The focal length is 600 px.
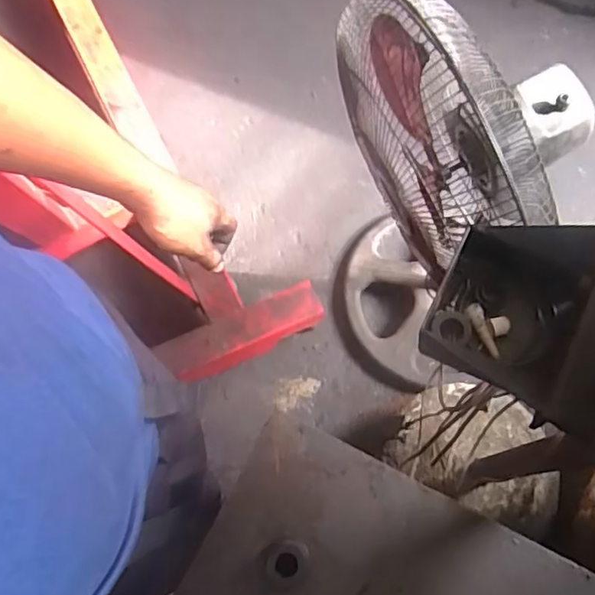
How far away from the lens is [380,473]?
610mm

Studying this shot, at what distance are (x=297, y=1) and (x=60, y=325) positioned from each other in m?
1.70

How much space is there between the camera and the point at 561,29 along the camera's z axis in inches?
75.04

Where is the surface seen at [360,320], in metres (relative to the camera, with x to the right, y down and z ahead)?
(0.160, 0.060, 1.475)

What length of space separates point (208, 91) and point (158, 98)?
13.8 centimetres

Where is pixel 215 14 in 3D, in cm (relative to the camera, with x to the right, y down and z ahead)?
(-22.9, -81.9, 185.8)

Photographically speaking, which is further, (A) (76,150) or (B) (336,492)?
(B) (336,492)

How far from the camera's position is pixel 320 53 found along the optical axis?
5.774 feet

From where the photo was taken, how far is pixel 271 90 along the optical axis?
1774 millimetres

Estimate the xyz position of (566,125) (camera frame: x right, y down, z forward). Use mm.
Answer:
(343, -217, 745)

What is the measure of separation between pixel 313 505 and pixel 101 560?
26.5cm

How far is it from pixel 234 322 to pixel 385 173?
0.62 meters

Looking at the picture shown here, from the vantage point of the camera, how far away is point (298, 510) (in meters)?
0.61

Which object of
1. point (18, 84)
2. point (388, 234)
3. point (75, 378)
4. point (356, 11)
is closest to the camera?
point (75, 378)

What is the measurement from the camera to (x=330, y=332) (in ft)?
4.88

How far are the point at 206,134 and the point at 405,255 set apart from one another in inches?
24.70

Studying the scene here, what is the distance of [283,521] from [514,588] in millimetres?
245

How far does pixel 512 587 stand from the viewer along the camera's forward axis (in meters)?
0.57

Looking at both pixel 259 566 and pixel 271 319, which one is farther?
pixel 271 319

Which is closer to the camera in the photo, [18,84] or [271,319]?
[18,84]

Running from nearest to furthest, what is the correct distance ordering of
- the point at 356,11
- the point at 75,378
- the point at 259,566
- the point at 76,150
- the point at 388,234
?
1. the point at 75,378
2. the point at 76,150
3. the point at 259,566
4. the point at 356,11
5. the point at 388,234

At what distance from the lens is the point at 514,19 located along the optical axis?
1.95m

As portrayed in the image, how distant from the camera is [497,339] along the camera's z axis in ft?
1.50
